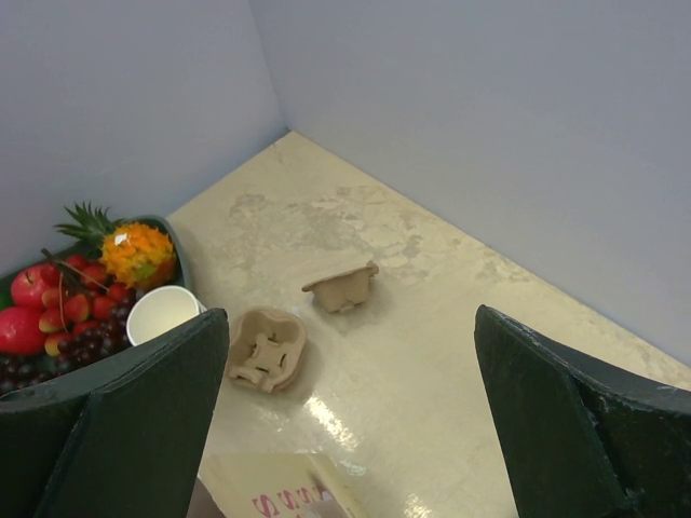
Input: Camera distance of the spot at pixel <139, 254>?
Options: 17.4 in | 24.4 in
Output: 24.4 in
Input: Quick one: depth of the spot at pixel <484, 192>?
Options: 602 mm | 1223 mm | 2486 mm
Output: 602 mm
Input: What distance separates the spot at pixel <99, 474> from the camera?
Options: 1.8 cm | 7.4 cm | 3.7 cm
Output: 7.4 cm
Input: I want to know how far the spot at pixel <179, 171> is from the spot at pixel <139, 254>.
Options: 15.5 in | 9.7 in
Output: 9.7 in
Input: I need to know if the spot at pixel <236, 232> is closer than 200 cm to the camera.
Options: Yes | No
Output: Yes
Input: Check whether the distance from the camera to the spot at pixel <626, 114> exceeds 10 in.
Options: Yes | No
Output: Yes
